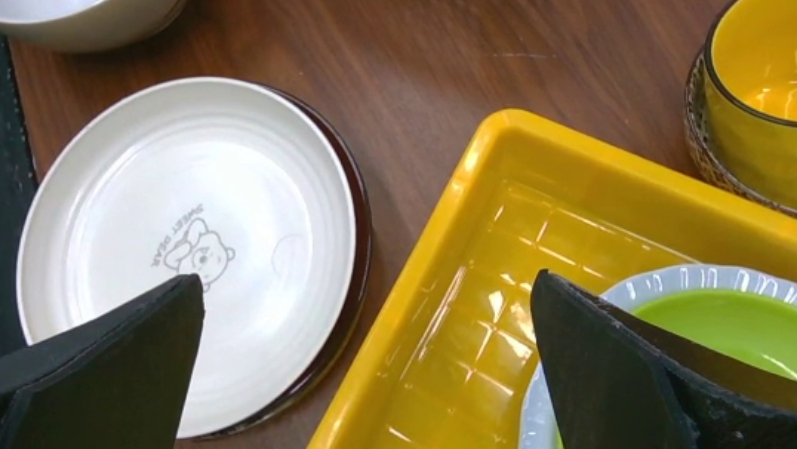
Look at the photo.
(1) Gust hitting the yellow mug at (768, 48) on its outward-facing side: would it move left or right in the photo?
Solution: left
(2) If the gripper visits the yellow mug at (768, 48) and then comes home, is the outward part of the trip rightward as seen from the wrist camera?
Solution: yes
